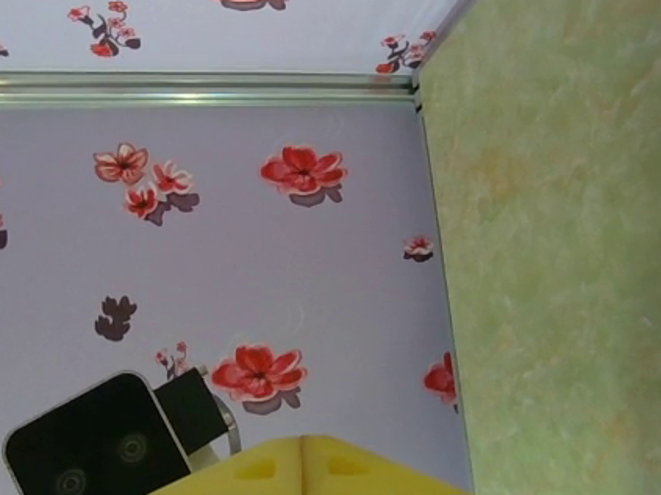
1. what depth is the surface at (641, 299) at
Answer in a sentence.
The depth is 0.440 m.
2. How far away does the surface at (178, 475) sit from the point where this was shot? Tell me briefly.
Close to 0.172 m.
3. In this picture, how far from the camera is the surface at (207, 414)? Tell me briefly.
Around 0.182 m.
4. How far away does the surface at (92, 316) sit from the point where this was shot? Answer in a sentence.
The surface at (92, 316) sits about 0.738 m away.
